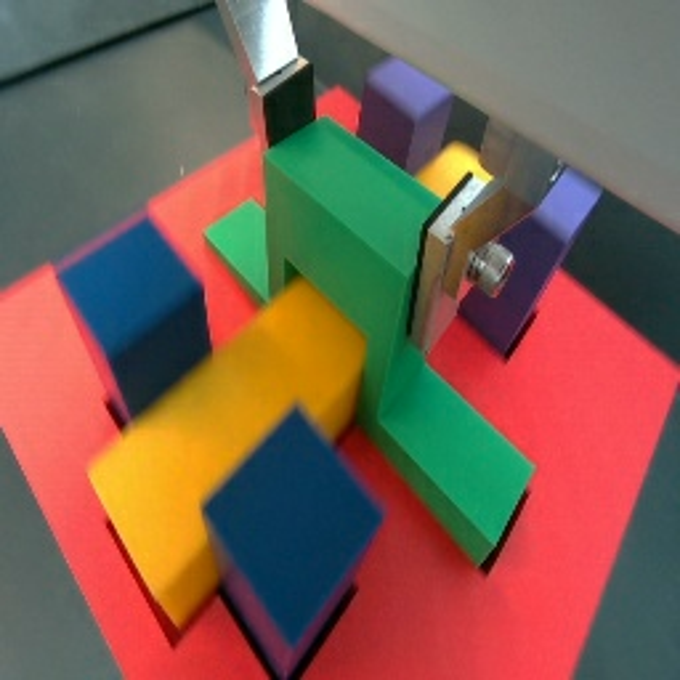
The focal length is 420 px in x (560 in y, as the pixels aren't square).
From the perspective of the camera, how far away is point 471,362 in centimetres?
18.5

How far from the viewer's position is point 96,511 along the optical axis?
0.456ft

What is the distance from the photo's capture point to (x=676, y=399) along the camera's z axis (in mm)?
258

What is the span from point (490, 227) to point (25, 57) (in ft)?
1.28

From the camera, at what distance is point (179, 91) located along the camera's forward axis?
0.34 meters

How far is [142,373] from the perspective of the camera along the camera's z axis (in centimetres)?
11.9

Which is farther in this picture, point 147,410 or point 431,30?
point 147,410

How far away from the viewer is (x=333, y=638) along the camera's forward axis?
0.425 ft

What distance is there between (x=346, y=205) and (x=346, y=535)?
69 millimetres

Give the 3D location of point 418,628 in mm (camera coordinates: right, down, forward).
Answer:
(28, 71, 134)

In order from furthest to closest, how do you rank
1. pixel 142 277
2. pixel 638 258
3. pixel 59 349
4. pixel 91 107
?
pixel 91 107, pixel 638 258, pixel 59 349, pixel 142 277

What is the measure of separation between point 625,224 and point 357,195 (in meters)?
0.22

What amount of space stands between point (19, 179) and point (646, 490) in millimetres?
415

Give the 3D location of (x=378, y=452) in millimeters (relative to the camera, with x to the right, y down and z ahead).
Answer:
(18, 33, 160)

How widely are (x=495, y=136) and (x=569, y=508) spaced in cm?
11.9

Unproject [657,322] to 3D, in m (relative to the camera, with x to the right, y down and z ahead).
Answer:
(0.203, -0.008, 0.257)

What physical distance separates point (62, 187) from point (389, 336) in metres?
0.27

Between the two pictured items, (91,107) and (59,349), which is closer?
(59,349)

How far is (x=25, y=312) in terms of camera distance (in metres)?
0.17

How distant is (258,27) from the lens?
0.12m

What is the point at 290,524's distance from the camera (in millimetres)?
90

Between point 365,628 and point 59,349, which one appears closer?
point 365,628

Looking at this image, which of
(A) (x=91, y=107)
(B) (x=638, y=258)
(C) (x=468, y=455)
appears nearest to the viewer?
(C) (x=468, y=455)
